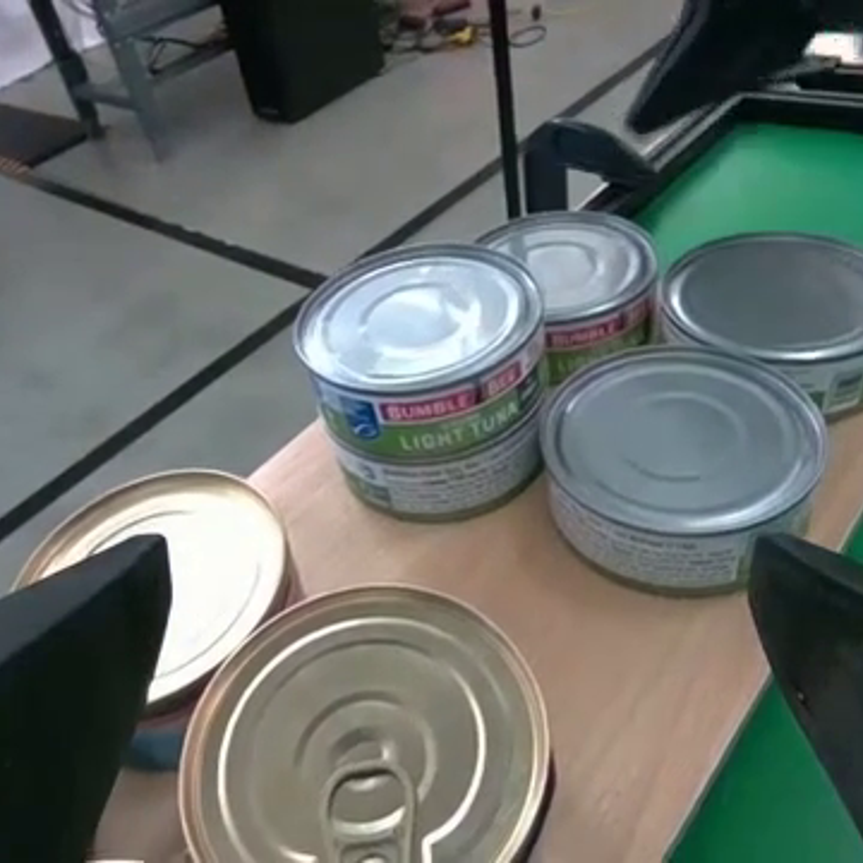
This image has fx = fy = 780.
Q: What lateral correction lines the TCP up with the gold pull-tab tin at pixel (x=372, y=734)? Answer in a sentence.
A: It's 1.7 centimetres left.
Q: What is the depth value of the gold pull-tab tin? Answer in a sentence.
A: Its depth is about 18.5 centimetres.
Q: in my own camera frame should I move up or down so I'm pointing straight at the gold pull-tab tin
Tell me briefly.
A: Down, as the camera sees it.
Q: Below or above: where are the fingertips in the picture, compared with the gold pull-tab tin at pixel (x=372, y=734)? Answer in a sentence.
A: The fingertips appear above the gold pull-tab tin at pixel (x=372, y=734) in the picture.
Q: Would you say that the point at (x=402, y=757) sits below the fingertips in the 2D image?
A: Yes.
